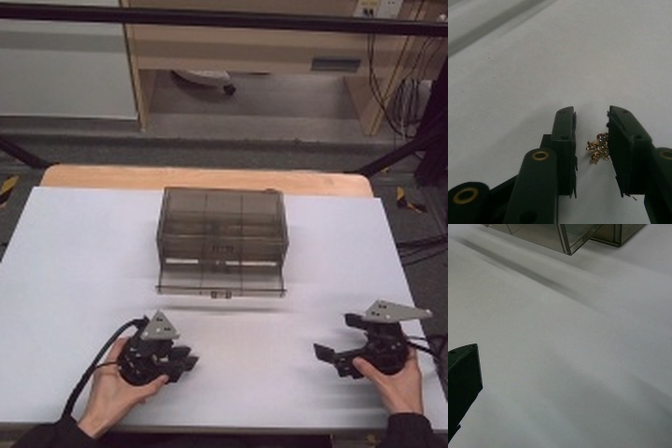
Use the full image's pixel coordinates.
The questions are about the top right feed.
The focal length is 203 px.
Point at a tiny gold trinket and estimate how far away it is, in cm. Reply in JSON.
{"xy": [599, 148], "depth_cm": 11.5}
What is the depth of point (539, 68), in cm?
13.3
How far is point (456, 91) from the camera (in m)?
0.117
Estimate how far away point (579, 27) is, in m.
0.154
